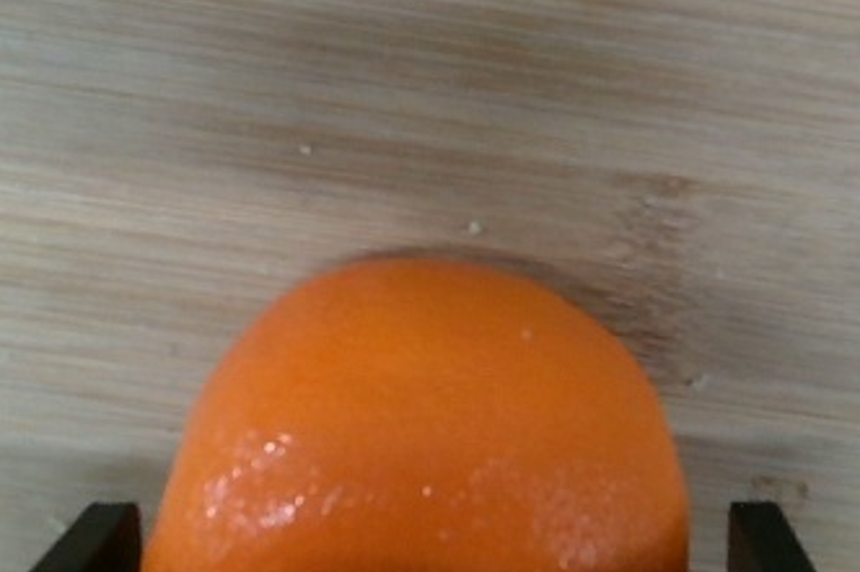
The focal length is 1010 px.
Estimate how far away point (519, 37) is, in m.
0.15
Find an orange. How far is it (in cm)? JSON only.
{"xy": [418, 459], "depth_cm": 11.8}
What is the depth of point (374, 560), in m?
0.11
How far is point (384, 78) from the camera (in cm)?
15.3
